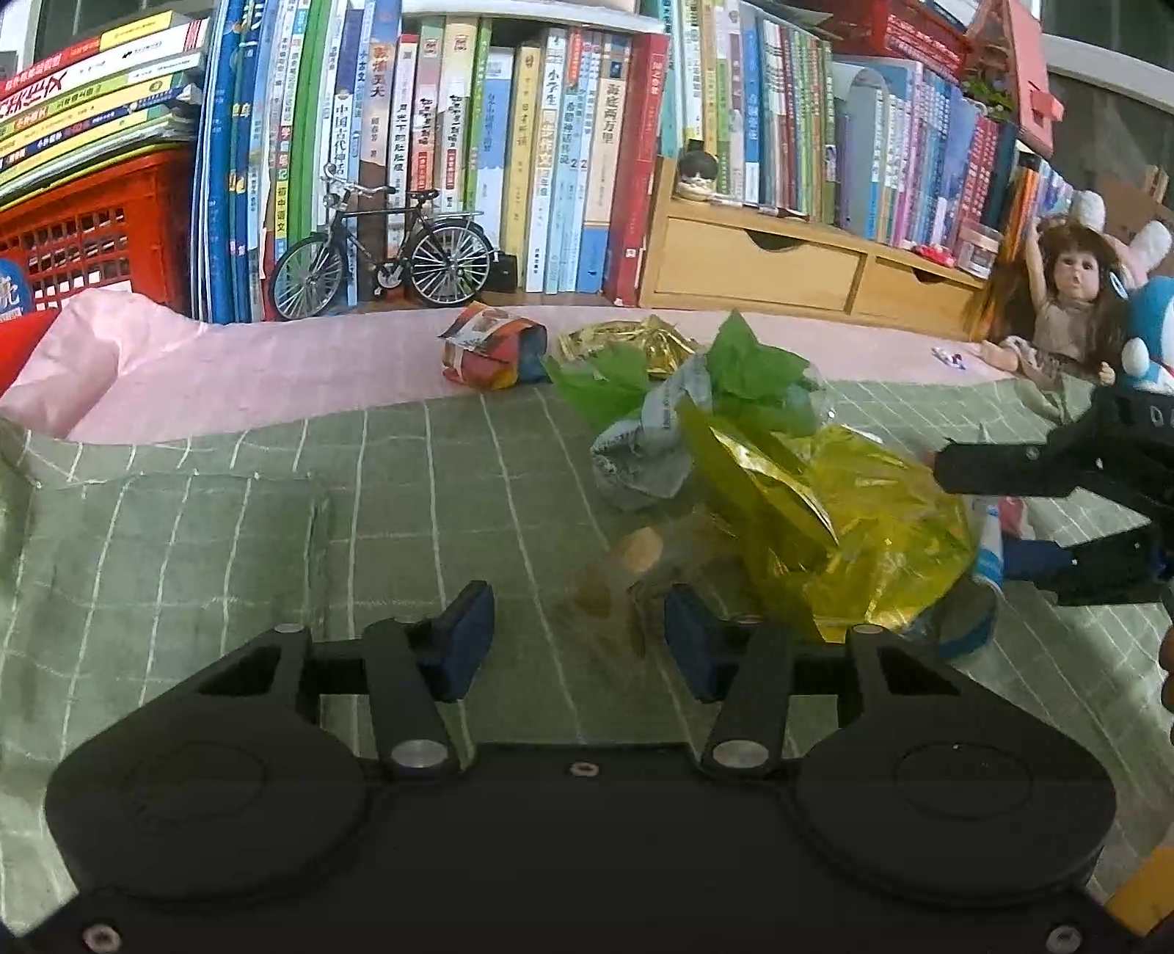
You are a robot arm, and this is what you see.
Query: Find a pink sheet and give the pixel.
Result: (x=219, y=366)
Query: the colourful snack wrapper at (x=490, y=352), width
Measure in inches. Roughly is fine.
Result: about 2 inches
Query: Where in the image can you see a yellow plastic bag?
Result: (x=844, y=514)
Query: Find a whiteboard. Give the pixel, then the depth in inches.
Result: No whiteboard in view, so I can't say.
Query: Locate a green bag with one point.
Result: (x=749, y=366)
